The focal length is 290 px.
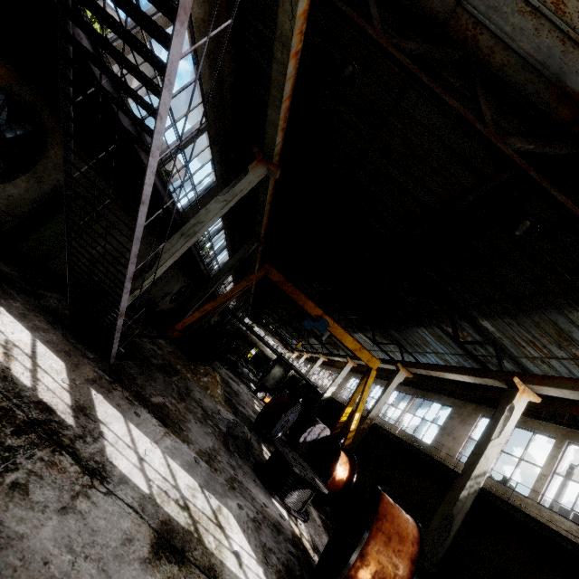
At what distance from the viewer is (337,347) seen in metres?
33.8

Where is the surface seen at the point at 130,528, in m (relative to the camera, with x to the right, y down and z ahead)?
(-1.83, 2.76, 3.34)

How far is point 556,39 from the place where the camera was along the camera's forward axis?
4.98 m

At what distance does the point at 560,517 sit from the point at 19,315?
52.8 feet

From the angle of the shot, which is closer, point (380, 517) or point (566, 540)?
point (380, 517)

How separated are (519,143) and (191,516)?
873 cm

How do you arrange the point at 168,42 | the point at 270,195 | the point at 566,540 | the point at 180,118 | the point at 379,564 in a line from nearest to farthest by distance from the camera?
1. the point at 168,42
2. the point at 379,564
3. the point at 566,540
4. the point at 180,118
5. the point at 270,195

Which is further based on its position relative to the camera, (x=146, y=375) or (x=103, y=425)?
(x=146, y=375)

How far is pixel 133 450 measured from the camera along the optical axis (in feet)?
15.3

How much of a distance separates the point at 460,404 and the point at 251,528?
15.3 metres

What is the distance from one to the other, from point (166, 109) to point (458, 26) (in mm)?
6351

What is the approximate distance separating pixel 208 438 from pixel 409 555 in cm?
508

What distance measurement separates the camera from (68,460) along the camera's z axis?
3.49 metres

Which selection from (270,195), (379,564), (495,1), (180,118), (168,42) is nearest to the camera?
(168,42)

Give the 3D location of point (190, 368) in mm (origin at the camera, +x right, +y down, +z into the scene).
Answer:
(-4160, 3324, 12156)

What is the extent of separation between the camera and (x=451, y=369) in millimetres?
14062

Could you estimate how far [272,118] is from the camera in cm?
860

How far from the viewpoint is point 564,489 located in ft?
45.5

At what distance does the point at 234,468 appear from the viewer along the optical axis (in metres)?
7.24

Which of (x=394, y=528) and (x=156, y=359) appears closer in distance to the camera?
(x=394, y=528)

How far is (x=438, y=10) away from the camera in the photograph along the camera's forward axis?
5699mm

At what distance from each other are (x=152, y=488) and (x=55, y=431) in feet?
5.10

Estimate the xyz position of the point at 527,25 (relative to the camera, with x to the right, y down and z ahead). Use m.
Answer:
(4.18, -4.63, 5.08)
